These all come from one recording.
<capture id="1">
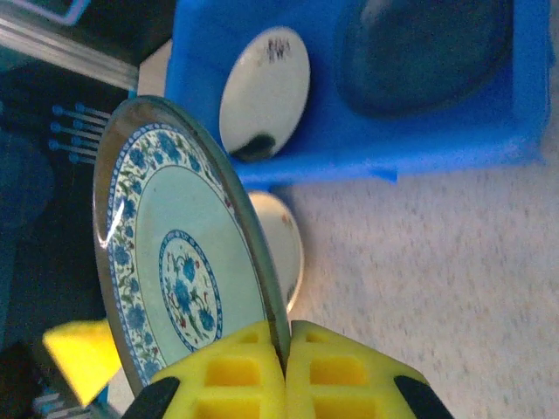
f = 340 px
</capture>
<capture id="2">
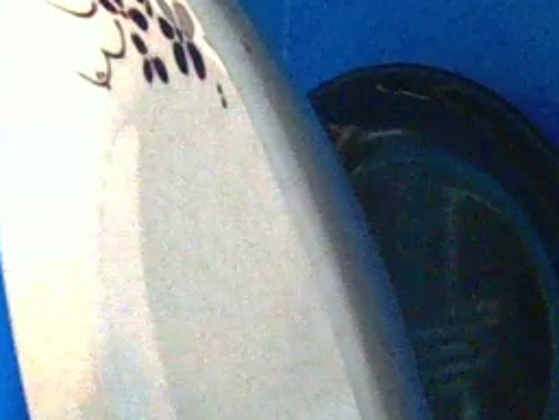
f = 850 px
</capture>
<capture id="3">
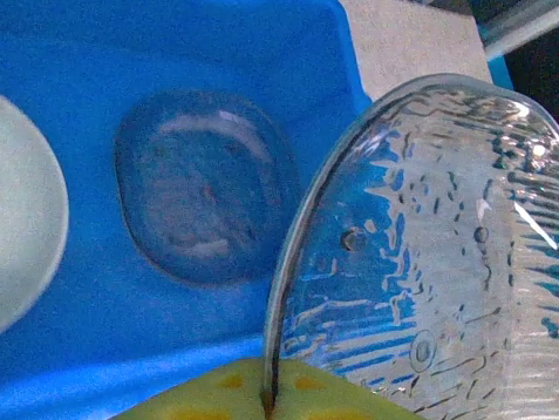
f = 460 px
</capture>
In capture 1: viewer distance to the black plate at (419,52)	27.5cm
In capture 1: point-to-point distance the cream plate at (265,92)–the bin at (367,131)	14.5cm
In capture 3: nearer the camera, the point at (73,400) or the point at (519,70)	The point at (73,400)
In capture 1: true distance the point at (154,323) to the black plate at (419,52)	27.6cm
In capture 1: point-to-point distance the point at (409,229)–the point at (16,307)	72.1cm
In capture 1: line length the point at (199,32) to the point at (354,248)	32.2cm
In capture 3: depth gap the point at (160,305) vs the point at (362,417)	23.0cm
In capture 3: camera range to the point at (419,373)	13.9cm
